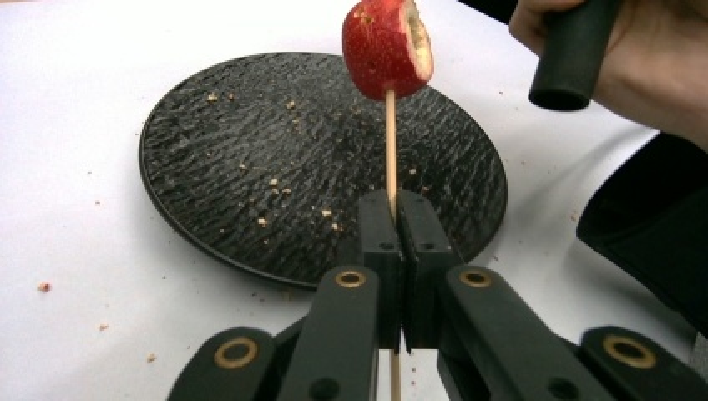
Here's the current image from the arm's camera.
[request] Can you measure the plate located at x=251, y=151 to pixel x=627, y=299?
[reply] 8.9 inches
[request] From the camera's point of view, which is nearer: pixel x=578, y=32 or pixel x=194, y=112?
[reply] pixel x=578, y=32
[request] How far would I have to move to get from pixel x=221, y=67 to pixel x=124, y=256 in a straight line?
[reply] 5.7 inches
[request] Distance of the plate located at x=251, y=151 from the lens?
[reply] 8.3 inches
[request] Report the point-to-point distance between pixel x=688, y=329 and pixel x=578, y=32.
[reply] 6.6 inches
